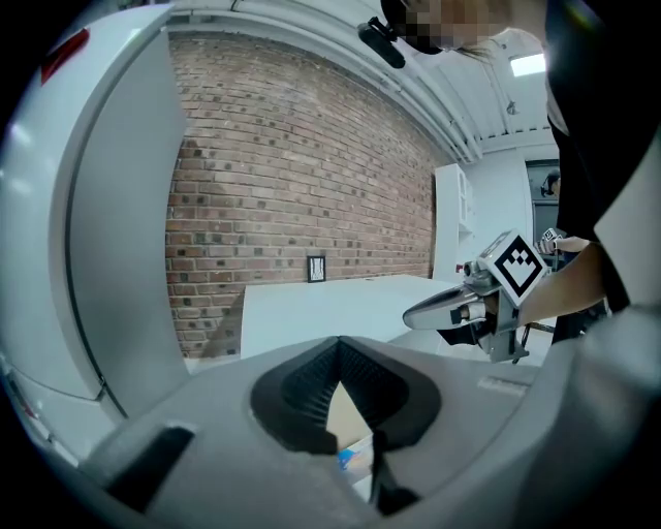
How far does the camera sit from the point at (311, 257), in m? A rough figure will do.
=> Approximately 0.87 m
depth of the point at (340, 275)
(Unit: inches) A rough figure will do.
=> Approximately 39 in
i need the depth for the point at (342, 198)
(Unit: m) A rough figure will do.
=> Approximately 0.95 m
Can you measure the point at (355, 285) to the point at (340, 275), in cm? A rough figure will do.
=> Approximately 16 cm
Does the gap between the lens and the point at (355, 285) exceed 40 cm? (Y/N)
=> Y
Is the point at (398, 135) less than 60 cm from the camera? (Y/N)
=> N
